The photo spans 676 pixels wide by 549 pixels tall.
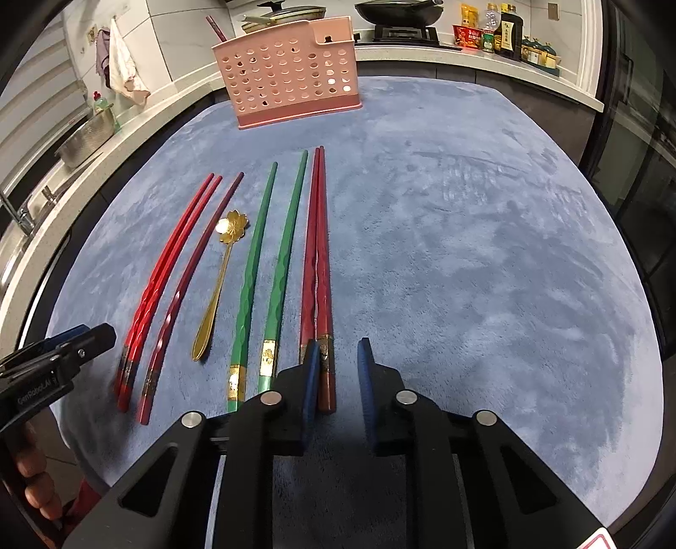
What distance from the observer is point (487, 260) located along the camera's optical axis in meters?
0.148

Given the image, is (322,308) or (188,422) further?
(322,308)

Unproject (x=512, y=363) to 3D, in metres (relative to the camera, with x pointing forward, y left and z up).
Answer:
(0.112, -0.091, -0.042)

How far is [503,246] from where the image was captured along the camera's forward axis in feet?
0.500

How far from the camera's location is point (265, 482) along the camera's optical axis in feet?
0.153

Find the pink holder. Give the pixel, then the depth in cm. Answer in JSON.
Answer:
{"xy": [292, 71], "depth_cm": 25.2}

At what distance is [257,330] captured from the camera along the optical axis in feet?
0.475

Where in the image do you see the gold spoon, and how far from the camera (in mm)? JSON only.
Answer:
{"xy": [206, 326], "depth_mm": 148}

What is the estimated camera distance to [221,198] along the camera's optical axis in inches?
8.84

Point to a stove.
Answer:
(405, 31)

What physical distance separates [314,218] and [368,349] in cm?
10.5

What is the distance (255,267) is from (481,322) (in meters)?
0.144

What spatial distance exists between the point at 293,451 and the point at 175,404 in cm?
10.9

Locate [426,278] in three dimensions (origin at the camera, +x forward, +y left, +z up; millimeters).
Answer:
(148, -51, 3)

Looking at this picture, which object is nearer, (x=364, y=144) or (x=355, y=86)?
(x=364, y=144)

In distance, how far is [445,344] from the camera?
0.411 ft

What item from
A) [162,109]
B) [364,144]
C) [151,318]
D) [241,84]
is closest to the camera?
[151,318]

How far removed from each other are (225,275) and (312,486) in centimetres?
14.3

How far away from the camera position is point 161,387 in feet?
0.429

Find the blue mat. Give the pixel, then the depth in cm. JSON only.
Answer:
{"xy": [464, 253], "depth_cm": 15.4}

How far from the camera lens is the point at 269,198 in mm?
210
